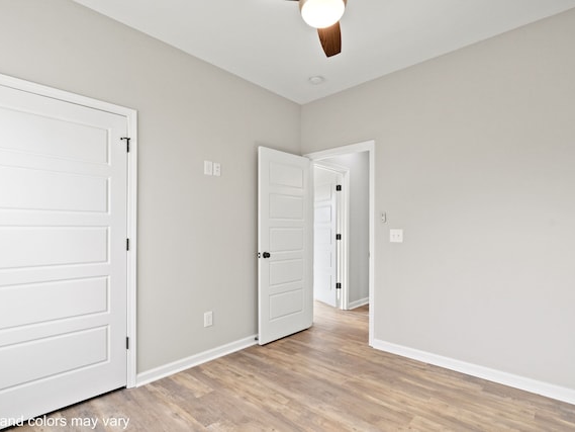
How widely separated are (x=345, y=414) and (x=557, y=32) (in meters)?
3.17

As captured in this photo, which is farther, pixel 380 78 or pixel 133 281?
pixel 380 78

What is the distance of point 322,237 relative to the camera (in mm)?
5198

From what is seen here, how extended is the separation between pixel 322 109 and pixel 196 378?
126 inches

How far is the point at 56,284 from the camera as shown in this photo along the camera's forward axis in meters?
2.10

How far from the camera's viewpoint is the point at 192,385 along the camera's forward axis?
2.52 metres

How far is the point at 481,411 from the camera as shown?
7.34 feet

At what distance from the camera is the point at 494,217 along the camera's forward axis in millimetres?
2723

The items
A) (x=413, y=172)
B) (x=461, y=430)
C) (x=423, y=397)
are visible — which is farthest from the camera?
(x=413, y=172)

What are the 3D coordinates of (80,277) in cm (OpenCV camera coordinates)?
(-147, 44, 221)

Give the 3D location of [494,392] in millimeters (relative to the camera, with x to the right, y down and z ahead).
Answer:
(1584, 1347, 2505)

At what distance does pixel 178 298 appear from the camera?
110 inches

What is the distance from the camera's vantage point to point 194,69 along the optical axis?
2962 mm

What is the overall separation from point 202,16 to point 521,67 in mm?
2539

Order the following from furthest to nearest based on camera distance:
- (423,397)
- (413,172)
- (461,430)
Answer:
(413,172), (423,397), (461,430)

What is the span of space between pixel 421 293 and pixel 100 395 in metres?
2.84

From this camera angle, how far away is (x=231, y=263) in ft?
10.7

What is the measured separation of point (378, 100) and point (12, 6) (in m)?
3.08

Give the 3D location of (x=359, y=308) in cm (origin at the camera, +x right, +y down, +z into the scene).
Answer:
(112, 144, 505)

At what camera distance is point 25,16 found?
1998mm

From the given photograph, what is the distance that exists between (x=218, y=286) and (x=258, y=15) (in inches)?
93.7

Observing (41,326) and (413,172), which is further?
(413,172)

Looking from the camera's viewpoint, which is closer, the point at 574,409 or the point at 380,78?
the point at 574,409
